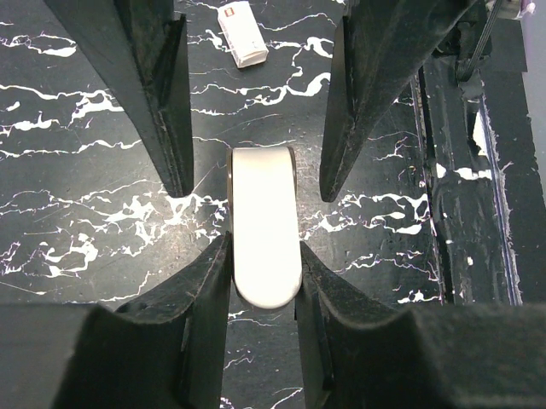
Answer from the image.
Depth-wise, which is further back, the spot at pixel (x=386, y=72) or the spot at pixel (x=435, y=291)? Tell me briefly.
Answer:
The farther one is the spot at pixel (x=435, y=291).
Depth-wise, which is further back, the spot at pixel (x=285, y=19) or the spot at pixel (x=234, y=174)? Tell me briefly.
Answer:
The farther one is the spot at pixel (x=285, y=19).
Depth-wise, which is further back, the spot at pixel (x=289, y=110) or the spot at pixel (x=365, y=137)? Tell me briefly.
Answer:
The farther one is the spot at pixel (x=289, y=110).
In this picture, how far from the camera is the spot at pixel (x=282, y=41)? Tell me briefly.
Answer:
It's about 13.1 inches away.
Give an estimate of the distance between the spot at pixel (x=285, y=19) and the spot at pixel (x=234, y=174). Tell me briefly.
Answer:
Roughly 11.0 inches in a straight line.
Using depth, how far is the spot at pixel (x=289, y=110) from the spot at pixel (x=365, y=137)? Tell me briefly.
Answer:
I get 8.8 inches.
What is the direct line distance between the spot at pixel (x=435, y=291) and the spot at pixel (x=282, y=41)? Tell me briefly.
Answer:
Around 11.3 inches, point to point.
